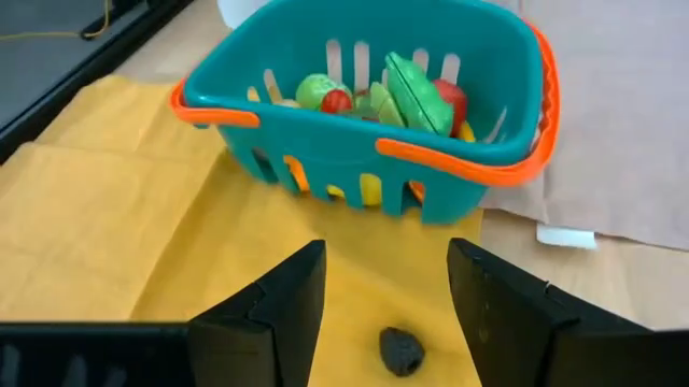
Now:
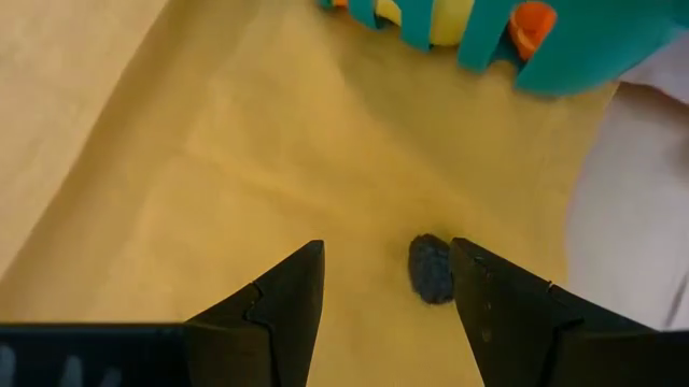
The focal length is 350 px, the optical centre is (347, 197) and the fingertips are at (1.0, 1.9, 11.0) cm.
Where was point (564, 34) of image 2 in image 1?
[434, 189]
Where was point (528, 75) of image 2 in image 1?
[426, 211]
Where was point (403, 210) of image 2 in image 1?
[369, 313]
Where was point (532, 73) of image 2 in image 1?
[428, 209]
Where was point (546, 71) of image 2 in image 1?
[436, 206]
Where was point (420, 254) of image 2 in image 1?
[386, 341]
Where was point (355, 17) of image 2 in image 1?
[316, 197]
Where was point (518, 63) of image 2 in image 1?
[420, 206]
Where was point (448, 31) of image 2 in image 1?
[373, 197]
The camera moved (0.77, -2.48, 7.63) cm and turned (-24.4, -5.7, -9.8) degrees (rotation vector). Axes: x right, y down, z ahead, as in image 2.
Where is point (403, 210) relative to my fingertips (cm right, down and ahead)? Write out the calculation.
In image 1: (369, 313)
Lens distortion: small
Corrected for the turn = (369, 313) rotated by (24.4, 5.7, 9.8) degrees = (396, 166)
Disparity in y = 166 - 210 = -44 px
Pixels from centre = 166 - 197 = -31 px
Depth = (focal length * move down - pixels from centre * move ahead) / disparity = (350 * (-2.48) - (-31) * 7.63) / (-44) = (-868 - (-236.53)) / (-44) = -631.47 / (-44) = 14.4 cm
Right of the camera = (x - centre x) * depth / focal length = (403 - 347) * 14.4 / 350 = 2.3 cm
Down from the camera = (y - centre y) * depth / focal length = (210 - 197) * 14.4 / 350 = 0.5 cm
From the fingertips = (right, down, depth) - fingertips = (2.3, 0.5, 14.4) - (1.0, 1.9, 11.0) = (1.3, -1.4, 3.4) cm
Would closing now pinch that exact spot? no
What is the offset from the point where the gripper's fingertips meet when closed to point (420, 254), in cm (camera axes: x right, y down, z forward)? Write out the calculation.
In image 1: (386, 341)
Lens distortion: small
Corrected for the turn = (386, 341) rotated by (24.4, 5.7, 9.8) degrees = (406, 193)
Disparity in y = 193 - 254 = -61 px
Pixels from centre = 193 - 197 = -4 px
Depth = (focal length * move down - pixels from centre * move ahead) / disparity = (350 * (-2.48) - (-4) * 7.63) / (-61) = (-868 - (-30.52)) / (-61) = -837.48 / (-61) = 13.7 cm
Right of the camera = (x - centre x) * depth / focal length = (420 - 347) * 13.7 / 350 = 2.9 cm
Down from the camera = (y - centre y) * depth / focal length = (254 - 197) * 13.7 / 350 = 2.2 cm
From the fingertips = (right, down, depth) - fingertips = (2.9, 2.2, 13.7) - (1.0, 1.9, 11.0) = (1.9, 0.3, 2.7) cm
Would closing now pinch that exact spot? no
